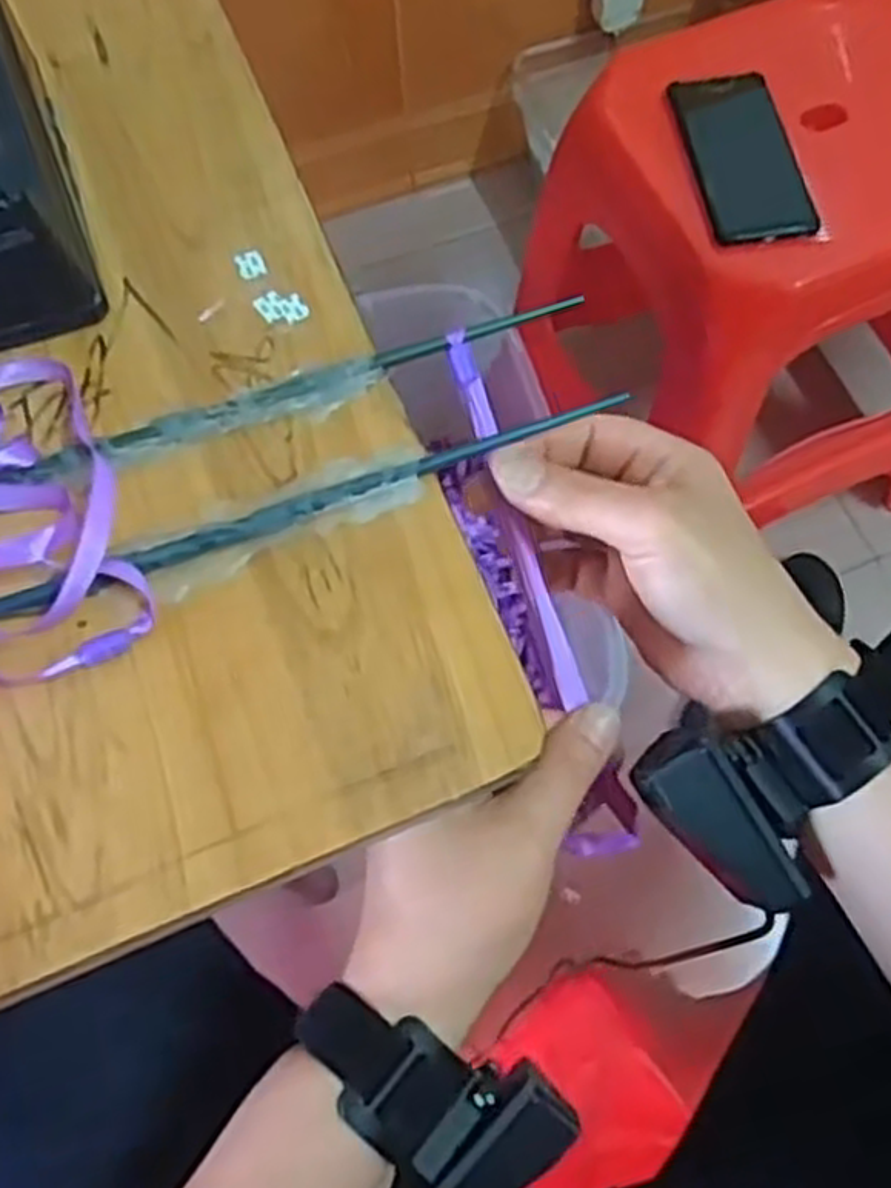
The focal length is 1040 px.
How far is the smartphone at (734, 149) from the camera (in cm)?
76.4
